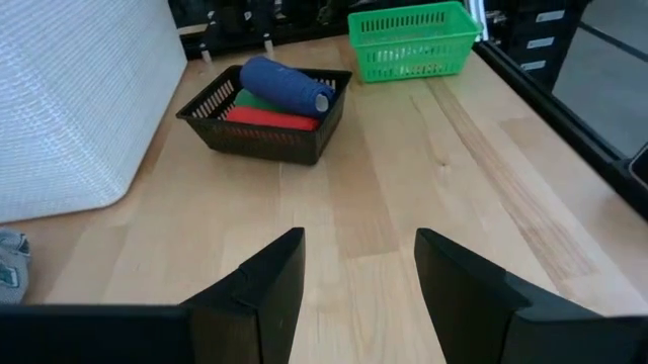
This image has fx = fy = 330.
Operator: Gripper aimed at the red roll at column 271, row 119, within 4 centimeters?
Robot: Nope.
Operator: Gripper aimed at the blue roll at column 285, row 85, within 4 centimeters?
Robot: Nope.
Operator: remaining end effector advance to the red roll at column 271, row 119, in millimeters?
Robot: 239 millimeters in the pointing direction.
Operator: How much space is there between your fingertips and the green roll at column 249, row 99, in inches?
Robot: Estimated at 11.6 inches.
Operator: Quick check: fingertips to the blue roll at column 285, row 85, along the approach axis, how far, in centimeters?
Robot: 24.1 centimeters ahead.
